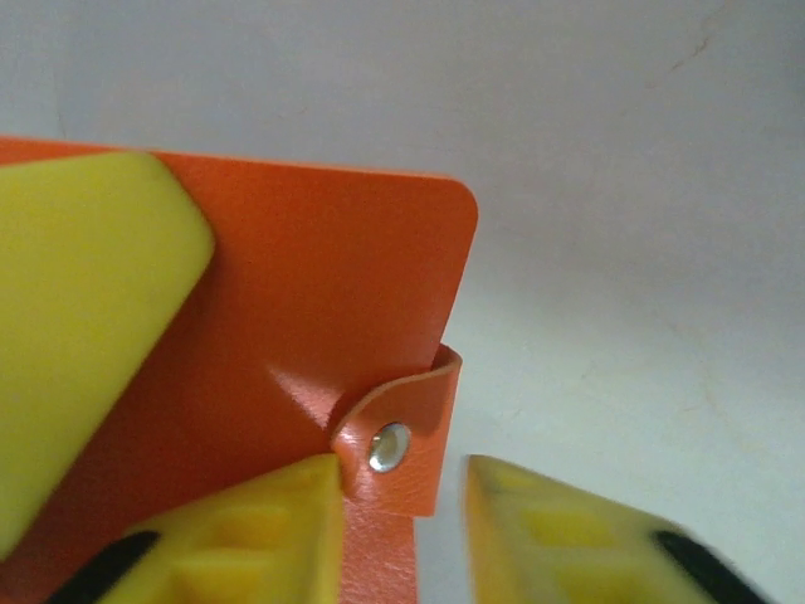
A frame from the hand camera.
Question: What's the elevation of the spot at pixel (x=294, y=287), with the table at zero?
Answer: ~13.3 centimetres

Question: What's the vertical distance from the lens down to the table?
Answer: ~19.7 centimetres

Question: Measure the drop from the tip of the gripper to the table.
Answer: ~11.3 centimetres

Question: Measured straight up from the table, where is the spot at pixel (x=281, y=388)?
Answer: ~13.1 centimetres

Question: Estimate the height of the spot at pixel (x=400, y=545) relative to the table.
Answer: ~11.1 centimetres

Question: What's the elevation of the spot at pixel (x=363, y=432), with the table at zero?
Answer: ~12.3 centimetres

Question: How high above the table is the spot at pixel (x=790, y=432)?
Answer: ~0.0 centimetres

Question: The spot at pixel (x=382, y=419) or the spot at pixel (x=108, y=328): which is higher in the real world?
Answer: the spot at pixel (x=108, y=328)

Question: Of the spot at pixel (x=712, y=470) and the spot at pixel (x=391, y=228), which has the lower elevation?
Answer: the spot at pixel (x=712, y=470)

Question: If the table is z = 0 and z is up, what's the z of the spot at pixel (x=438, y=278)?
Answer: ~11.8 centimetres

